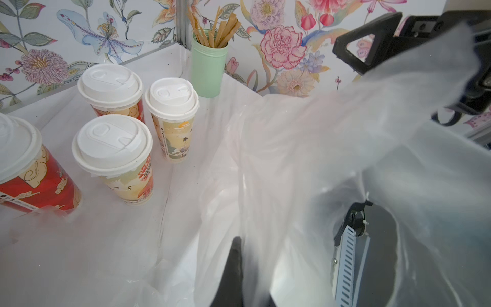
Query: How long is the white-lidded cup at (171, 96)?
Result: ~146 millimetres
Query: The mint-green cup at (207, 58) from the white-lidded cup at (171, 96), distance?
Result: ~233 millimetres
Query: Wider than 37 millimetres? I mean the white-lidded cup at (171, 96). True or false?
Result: true
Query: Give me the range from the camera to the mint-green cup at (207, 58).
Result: ~470 millimetres
